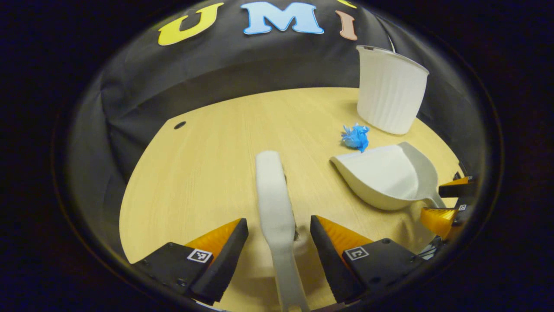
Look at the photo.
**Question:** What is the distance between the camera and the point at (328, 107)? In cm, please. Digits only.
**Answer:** 42.2

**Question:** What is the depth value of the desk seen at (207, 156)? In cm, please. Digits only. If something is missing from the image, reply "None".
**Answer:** 29.6

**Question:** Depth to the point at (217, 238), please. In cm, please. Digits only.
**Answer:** 9.7

